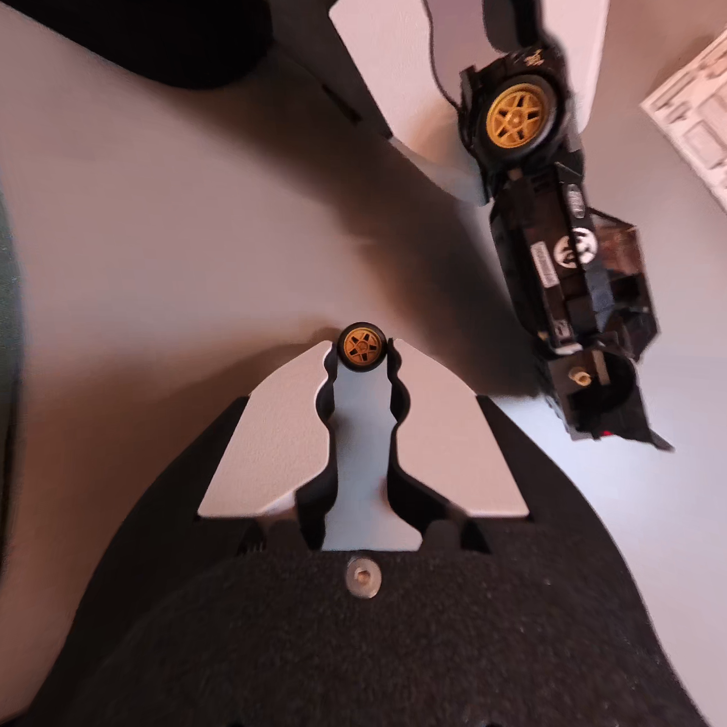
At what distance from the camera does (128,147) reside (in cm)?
16.2

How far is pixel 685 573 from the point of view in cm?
18.6

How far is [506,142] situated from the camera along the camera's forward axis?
0.340 ft

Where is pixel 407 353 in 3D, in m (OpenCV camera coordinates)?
(0.017, -0.004, 0.116)

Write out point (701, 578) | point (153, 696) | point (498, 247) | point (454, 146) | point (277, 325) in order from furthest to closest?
1. point (701, 578)
2. point (277, 325)
3. point (498, 247)
4. point (454, 146)
5. point (153, 696)

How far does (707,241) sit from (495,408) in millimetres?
258

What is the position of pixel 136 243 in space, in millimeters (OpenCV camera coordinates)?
(-117, -62, 158)

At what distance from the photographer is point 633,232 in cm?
11.3

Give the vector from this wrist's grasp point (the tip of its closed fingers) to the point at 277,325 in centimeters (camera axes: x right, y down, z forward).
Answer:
(-4.6, -1.2, 2.1)

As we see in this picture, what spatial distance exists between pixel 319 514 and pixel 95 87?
0.242 metres

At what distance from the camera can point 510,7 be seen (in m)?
0.111

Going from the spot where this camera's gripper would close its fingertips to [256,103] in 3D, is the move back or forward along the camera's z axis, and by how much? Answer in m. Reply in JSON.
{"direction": "forward", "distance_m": 0.031}

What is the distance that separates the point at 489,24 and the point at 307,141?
100 mm

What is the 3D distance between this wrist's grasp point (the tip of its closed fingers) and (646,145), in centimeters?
25.6

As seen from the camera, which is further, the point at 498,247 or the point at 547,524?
the point at 498,247

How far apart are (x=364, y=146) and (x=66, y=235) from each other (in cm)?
16.6

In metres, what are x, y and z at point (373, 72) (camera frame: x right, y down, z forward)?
(0.004, -0.105, 0.110)

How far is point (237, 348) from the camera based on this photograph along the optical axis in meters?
0.161

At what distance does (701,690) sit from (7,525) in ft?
1.250

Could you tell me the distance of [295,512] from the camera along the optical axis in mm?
67

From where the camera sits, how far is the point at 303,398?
0.306 ft

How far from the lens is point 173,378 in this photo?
0.154 meters

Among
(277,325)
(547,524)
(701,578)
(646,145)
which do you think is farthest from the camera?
(646,145)

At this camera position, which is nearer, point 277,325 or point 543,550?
point 543,550

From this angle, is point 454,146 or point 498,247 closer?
point 454,146

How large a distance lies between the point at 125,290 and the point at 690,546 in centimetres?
35.8

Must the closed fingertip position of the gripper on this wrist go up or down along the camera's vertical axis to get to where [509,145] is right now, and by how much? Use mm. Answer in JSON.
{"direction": "up", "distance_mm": 65}
